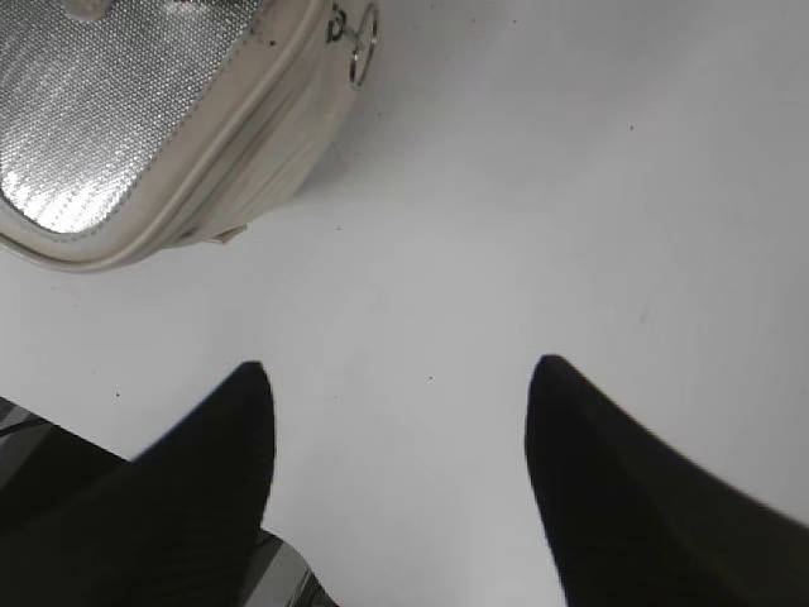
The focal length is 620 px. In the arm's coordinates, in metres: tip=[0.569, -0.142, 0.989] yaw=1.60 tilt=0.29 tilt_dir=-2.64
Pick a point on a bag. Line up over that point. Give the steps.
Bag: pixel (161, 120)
Where the gripper would land: (446, 264)
Offset right in the image ≈ -0.078 m
Offset up in the image ≈ 0.060 m
Image right, in the arm's axes = (cos(yaw), sin(yaw)) = (cos(1.60), sin(1.60)) = (-0.029, 1.000)
Image up, in the arm's axes = (-sin(yaw), cos(yaw)) = (-1.000, -0.029)
Move = offset right * image right + offset up * image up = -0.078 * (-0.029, 1.000) + 0.060 * (-1.000, -0.029) = (-0.058, -0.080) m
New position = tip + move = (0.569, -0.142) + (-0.058, -0.080) = (0.511, -0.222) m
Distance to move = sqrt((-0.058)^2 + (-0.080)^2) = 0.099 m
Lined up already (within 0.02 m)? 0.099 >= 0.02, so no
